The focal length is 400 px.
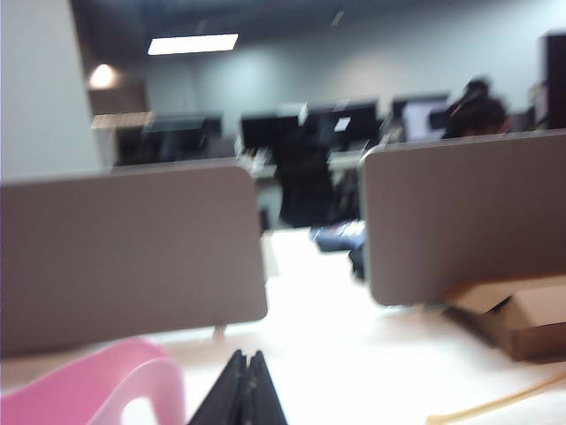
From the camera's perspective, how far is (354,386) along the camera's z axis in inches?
24.19

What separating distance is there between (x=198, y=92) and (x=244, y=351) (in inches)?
186.93

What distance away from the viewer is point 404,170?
73.0 centimetres

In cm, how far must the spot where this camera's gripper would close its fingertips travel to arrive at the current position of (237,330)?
74.4

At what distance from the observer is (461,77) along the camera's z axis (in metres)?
4.315

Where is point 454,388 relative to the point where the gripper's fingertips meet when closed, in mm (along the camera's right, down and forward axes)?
(254, 224, 501)

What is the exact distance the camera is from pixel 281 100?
16.357 ft

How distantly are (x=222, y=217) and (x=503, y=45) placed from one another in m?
4.458

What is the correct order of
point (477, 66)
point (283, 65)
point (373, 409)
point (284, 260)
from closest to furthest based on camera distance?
point (373, 409) < point (284, 260) < point (477, 66) < point (283, 65)

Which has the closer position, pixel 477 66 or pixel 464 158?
pixel 464 158

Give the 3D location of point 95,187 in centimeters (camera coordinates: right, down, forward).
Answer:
(-32.9, -4.1, 69.2)

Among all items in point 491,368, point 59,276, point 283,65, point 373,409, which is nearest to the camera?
point 373,409

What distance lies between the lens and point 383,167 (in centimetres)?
72.7

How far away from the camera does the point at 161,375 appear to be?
0.338 meters

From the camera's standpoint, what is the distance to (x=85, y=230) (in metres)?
0.707

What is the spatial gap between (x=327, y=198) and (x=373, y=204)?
2.013 meters

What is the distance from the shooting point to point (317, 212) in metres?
2.765

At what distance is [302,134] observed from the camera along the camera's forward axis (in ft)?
10.225

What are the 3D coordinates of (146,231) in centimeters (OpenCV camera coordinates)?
(-25.3, 3.6, 71.9)

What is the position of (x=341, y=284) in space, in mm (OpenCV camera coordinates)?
(133, 182, 995)

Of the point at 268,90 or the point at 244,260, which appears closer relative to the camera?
the point at 244,260

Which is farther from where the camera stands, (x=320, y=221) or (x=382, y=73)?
(x=382, y=73)

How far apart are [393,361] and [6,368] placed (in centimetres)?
68.1

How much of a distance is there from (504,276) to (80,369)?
74.7 cm

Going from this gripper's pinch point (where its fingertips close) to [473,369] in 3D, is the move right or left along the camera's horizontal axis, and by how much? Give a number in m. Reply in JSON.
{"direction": "right", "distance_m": 0.300}

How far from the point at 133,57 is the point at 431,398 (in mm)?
5287

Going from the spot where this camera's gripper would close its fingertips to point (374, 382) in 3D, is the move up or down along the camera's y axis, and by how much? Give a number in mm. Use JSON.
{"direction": "down", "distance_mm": 226}
